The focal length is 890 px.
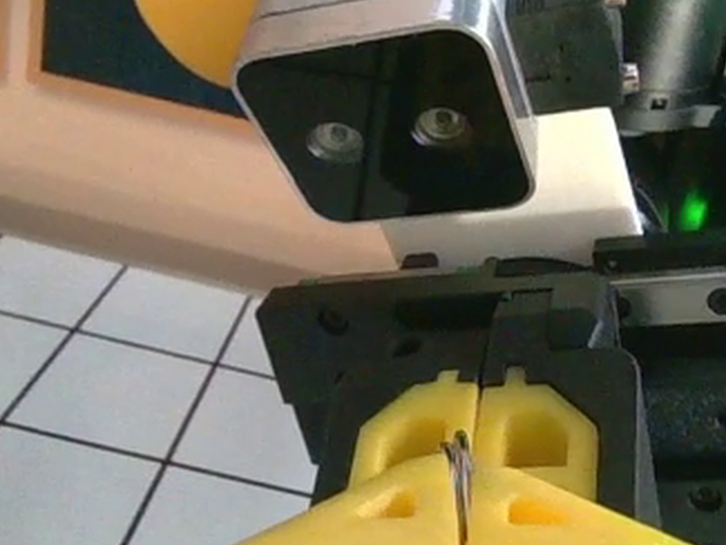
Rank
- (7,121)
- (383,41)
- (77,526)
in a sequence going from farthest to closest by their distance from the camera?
(7,121), (77,526), (383,41)

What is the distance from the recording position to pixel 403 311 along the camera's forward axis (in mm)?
170

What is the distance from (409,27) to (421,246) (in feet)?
0.224

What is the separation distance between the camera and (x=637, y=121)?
21.7 cm

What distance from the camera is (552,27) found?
0.130m

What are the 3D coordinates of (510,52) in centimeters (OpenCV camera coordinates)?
(2.3, -3.4, 13.3)

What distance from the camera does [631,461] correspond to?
0.418 ft

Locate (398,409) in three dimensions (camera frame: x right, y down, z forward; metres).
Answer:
(0.006, 0.022, 0.148)

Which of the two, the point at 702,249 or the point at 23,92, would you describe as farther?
the point at 23,92

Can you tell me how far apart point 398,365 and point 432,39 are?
6.0 centimetres

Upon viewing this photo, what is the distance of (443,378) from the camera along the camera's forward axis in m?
0.151

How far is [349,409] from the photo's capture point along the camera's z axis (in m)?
0.153

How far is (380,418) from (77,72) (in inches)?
26.08

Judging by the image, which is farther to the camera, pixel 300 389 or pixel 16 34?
pixel 16 34

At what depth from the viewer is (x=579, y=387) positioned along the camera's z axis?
13.9 cm

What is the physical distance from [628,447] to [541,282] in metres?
0.040

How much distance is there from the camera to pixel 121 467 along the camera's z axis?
21.10 inches

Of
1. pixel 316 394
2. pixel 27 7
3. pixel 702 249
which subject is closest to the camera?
pixel 702 249

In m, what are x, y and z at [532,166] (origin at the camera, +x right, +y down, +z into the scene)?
(0.028, -0.017, 0.142)

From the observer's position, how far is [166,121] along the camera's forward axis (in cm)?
74.6

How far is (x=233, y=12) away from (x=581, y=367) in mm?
612

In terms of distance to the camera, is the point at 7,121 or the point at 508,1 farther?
the point at 7,121
